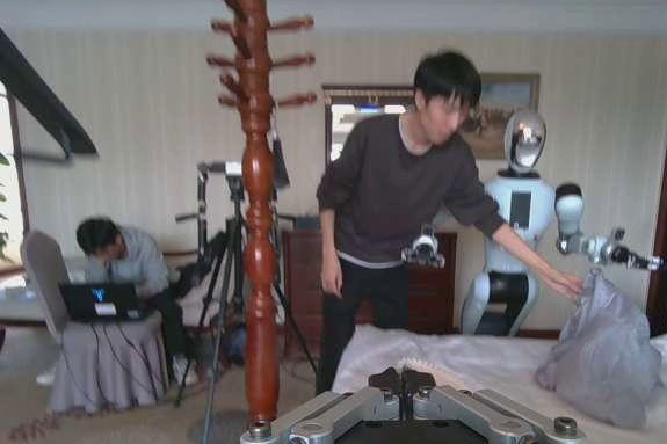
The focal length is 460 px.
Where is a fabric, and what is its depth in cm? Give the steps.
Pixel: (383, 189)
Endpoints: (320, 205), (475, 165)
Apparent span = √((475 - 320)² + (205 - 165)²) = 160 px
True span ≈ 57.5 cm
Depth = focal length · true span / apparent span = 460 · 57.5 / 160 = 165.3 cm
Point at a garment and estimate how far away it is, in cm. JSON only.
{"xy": [383, 286], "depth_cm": 184.9}
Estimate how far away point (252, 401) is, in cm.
124.6
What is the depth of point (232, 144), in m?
3.439
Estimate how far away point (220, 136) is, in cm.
342.9
